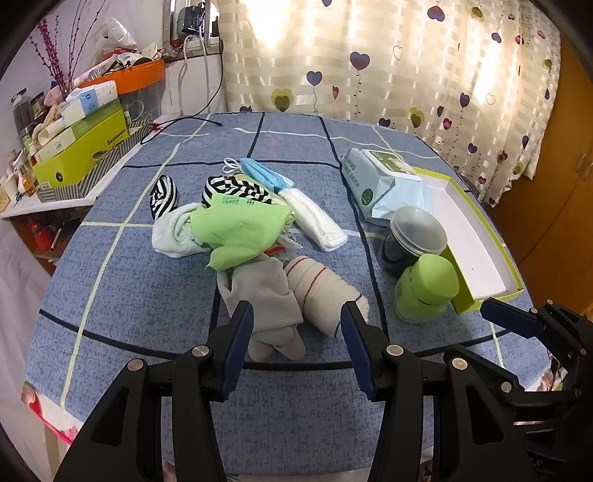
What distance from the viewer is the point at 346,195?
0.334 metres

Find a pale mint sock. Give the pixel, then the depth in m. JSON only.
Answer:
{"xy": [171, 232], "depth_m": 0.206}

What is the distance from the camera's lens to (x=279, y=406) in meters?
0.149

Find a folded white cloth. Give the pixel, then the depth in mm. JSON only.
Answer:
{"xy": [315, 219], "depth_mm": 253}

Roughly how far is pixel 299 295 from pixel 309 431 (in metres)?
0.115

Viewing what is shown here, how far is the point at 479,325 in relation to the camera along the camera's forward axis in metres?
0.204

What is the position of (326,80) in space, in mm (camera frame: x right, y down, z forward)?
(92, -490, 529)

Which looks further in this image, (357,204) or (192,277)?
(357,204)

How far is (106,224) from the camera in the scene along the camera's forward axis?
25.0 centimetres

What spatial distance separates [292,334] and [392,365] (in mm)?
100

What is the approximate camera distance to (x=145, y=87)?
1.419 feet

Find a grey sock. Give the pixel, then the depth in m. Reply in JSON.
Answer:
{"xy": [267, 293], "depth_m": 0.161}

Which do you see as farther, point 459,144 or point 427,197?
point 459,144

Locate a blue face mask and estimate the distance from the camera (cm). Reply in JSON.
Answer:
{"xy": [263, 172], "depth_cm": 29.9}

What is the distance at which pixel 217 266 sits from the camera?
16.5 centimetres

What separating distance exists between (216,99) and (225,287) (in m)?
0.658

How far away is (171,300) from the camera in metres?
0.199

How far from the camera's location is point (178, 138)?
43.3 centimetres

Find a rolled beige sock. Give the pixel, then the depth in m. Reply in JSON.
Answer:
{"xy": [319, 286], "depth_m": 0.179}

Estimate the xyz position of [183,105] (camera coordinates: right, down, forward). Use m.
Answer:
(-0.386, -0.495, 0.605)

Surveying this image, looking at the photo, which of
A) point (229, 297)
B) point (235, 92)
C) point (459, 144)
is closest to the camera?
point (229, 297)

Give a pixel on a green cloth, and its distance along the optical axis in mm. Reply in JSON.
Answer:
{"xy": [241, 226], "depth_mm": 181}

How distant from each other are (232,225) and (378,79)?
2.286ft
